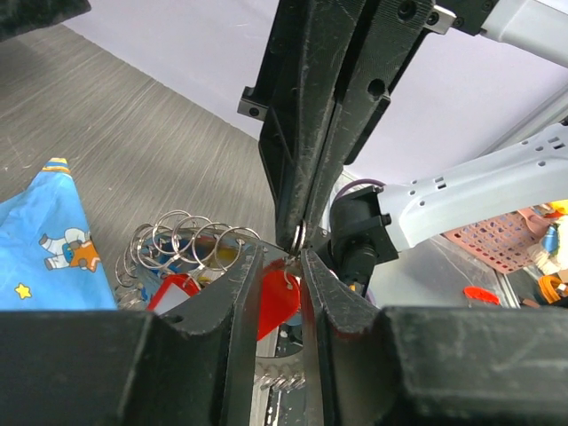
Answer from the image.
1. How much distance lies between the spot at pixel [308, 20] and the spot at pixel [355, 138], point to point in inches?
2.1
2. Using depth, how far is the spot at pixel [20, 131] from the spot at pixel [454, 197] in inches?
18.5
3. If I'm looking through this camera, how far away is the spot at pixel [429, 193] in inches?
14.1
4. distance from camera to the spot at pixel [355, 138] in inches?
6.2
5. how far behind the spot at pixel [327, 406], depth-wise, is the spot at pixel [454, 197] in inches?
10.6
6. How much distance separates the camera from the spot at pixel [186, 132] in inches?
21.2
